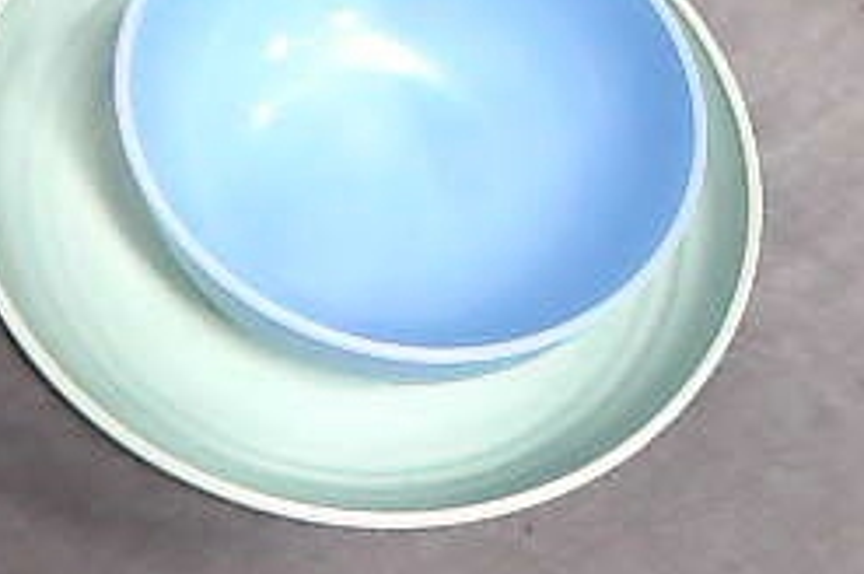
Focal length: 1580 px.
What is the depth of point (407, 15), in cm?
42.5
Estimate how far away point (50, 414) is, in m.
0.37
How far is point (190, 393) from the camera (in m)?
0.37
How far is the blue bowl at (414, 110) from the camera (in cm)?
37.9
